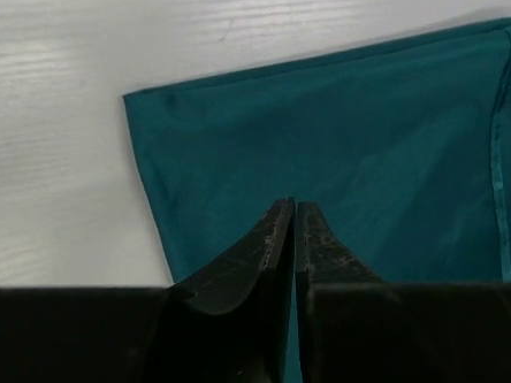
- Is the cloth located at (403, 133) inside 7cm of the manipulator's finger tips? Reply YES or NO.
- NO
